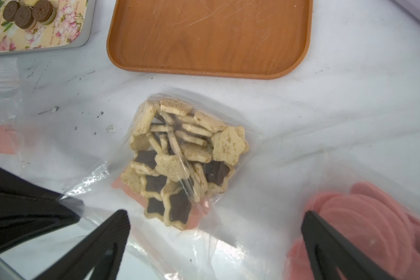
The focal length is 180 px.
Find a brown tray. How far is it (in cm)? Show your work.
Location: (212, 22)
Endpoints: (111, 23), (311, 23)
Apparent size = 311 − 111 = 200 px
True size ≈ 22.2 cm
Depth = focal length × true size / apparent size = 180 × 22.2 / 200 = 20.0 cm
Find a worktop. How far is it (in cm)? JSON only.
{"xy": [368, 100], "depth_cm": 15.5}
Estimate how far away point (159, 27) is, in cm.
21.4
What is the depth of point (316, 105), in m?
0.16
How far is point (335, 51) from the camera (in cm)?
16.7
